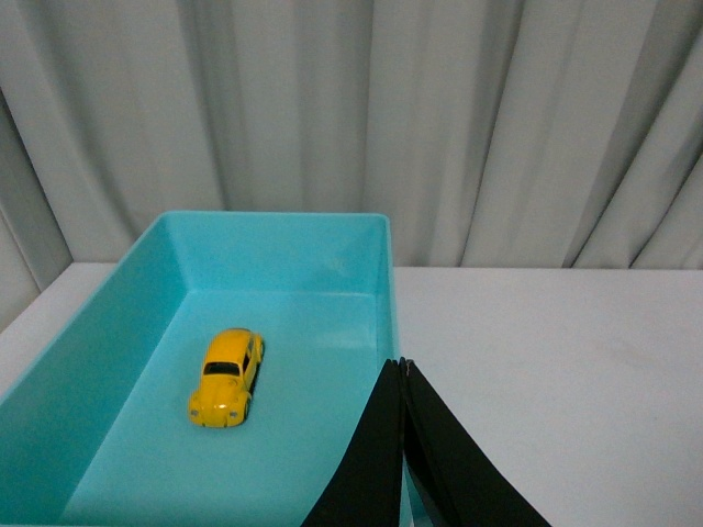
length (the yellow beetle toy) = 8.8 cm
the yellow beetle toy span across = 4.4 cm
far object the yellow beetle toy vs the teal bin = the teal bin
